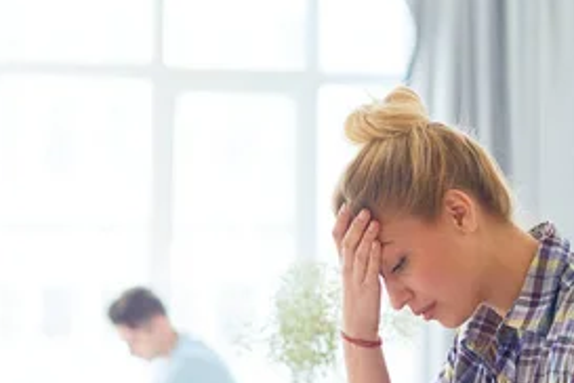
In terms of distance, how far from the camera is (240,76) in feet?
18.8

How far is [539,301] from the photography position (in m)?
1.77

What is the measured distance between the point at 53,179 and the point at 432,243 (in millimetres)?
3928

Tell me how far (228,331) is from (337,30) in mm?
1239

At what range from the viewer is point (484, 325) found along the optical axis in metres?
1.88

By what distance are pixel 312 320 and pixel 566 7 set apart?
2.75 metres

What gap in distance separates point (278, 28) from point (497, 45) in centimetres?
84

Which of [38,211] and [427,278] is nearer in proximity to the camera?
[427,278]

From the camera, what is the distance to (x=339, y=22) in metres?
5.85

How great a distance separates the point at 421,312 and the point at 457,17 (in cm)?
377

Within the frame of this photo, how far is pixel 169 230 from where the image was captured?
18.4ft

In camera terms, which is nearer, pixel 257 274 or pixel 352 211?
pixel 352 211

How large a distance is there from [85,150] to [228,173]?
548mm

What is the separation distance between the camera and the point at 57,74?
18.6 ft

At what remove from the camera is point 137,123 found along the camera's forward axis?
18.7ft

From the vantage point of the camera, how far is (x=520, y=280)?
184 cm

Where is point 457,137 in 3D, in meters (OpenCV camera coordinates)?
(0.21, -0.07, 1.87)

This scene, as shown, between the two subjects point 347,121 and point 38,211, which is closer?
point 347,121

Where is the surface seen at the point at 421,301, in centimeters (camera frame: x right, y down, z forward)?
(17, 14, 190)

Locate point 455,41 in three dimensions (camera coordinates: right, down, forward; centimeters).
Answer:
(62, -55, 557)

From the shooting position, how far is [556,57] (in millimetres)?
5595
